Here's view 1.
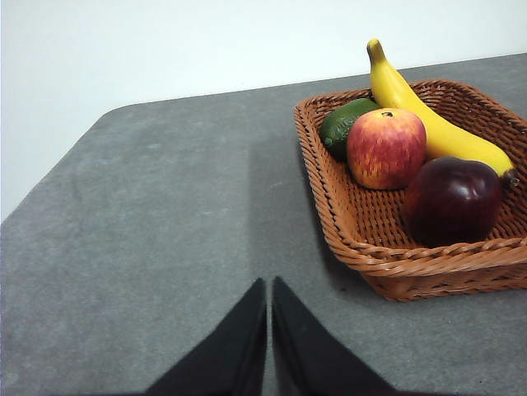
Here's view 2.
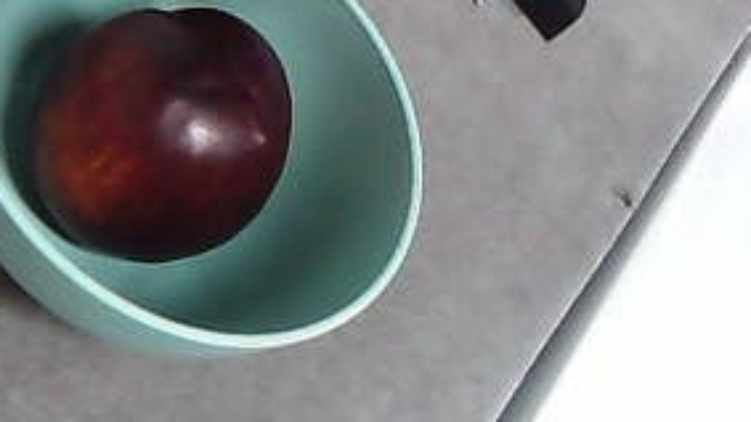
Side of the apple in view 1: right.
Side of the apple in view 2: left.
